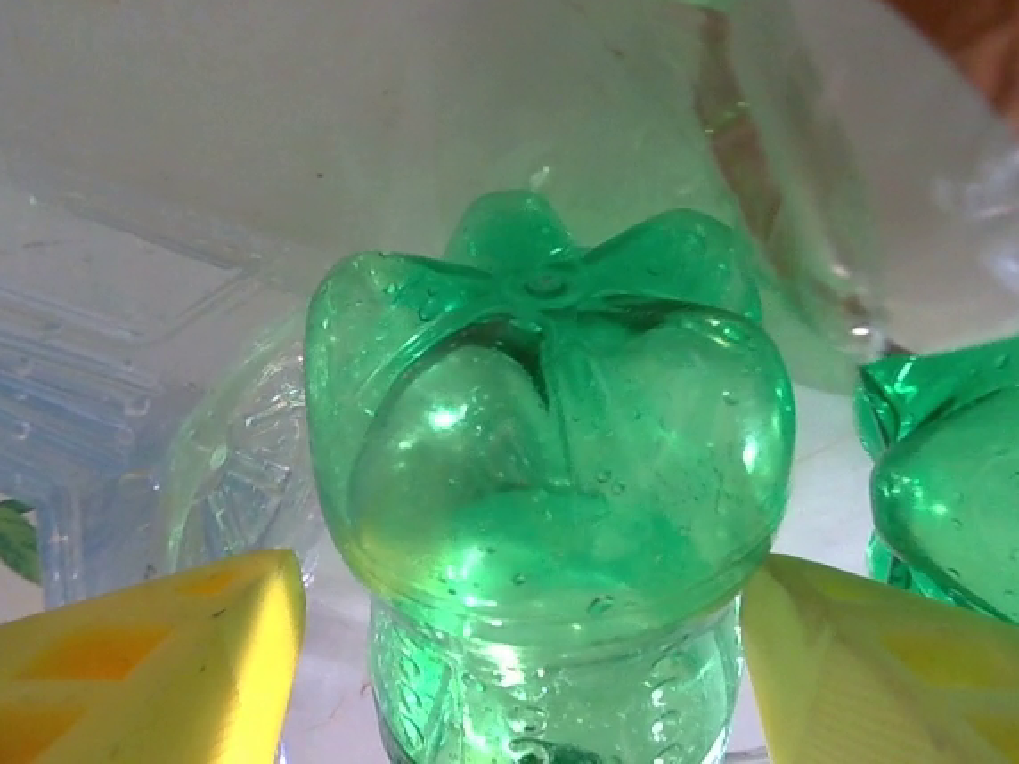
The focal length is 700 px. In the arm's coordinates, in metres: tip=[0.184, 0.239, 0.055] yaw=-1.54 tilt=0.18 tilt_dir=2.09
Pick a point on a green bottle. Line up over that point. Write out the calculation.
Green bottle: pixel (553, 421)
Spot straight below the gripper: (526, 586)
Error right in the image ≈ 0.003 m
Error up in the image ≈ 0.029 m
Image right, in the arm's axes = (cos(yaw), sin(yaw)) = (cos(-1.54), sin(-1.54)) = (0.031, -1.000)
Image up, in the arm's axes = (-sin(yaw), cos(yaw)) = (1.000, 0.031)
Move = error right × image right + error up × image up = 0.003 × (0.031, -1.000) + 0.029 × (1.000, 0.031) = (0.029, -0.002) m
New position = tip + move = (0.184, 0.239) + (0.029, -0.002) = (0.213, 0.237) m
Length of the move = √(0.029² + (-0.002)²) = 0.029 m
Lined up to begin with (within 0.02 m)? 0.029 ≥ 0.02, so no
